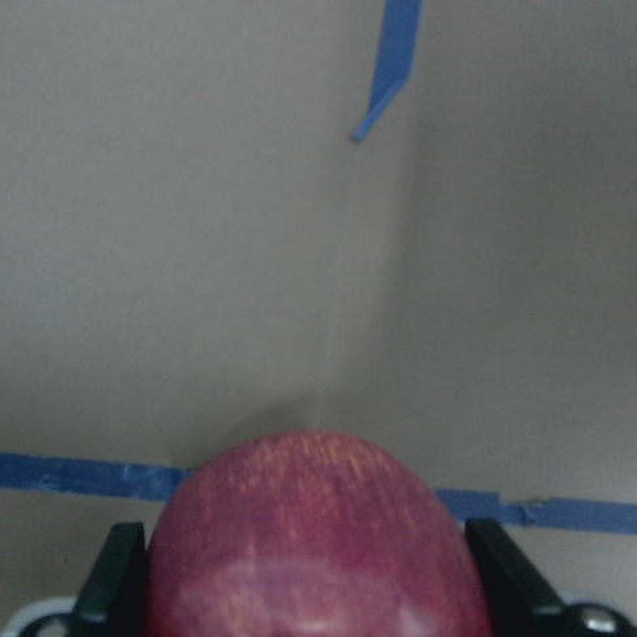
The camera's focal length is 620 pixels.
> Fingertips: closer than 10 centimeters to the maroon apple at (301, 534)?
Yes
